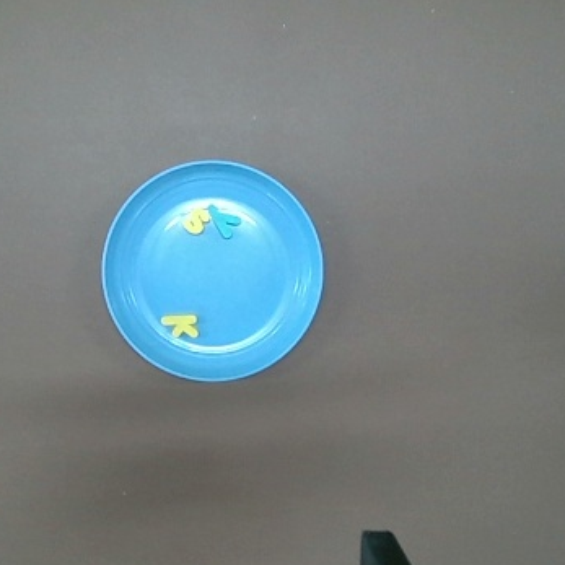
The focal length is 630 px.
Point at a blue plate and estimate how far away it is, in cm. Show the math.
Pixel: (214, 259)
Edge pixels: (103, 271), (323, 271)
Apparent size = 323 - 103 = 220 px
True size ≈ 19.6 cm
Depth = focal length · true size / apparent size = 630 · 19.6 / 220 = 56.1 cm
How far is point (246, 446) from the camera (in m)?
0.605
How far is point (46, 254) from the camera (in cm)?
58.2
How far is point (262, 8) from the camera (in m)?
0.562
